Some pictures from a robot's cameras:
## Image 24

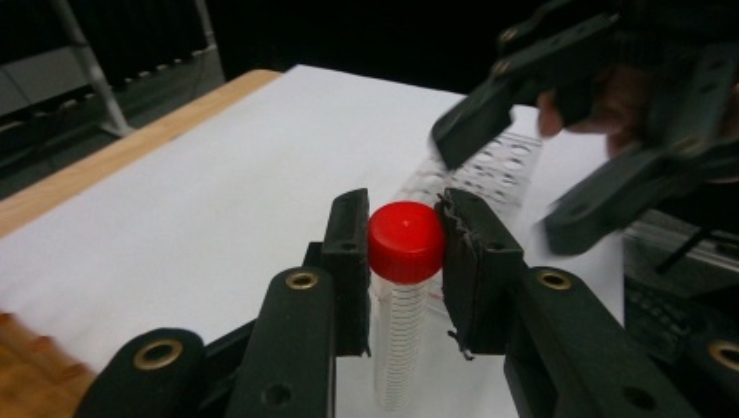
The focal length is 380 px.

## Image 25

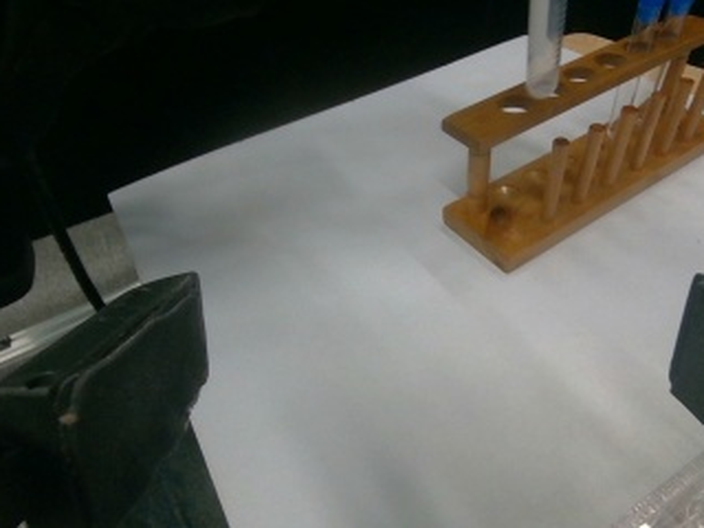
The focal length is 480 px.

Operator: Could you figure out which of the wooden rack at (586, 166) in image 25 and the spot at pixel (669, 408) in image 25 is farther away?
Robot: the wooden rack at (586, 166) in image 25
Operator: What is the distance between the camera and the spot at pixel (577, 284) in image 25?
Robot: Around 288 mm.
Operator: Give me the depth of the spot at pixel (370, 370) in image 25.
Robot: 268 mm from the camera.
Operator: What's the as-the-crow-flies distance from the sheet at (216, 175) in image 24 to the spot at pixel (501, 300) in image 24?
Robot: They're about 394 mm apart.
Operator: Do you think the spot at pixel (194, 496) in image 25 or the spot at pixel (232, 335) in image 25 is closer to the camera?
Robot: It looks like the spot at pixel (194, 496) in image 25 is nearer.
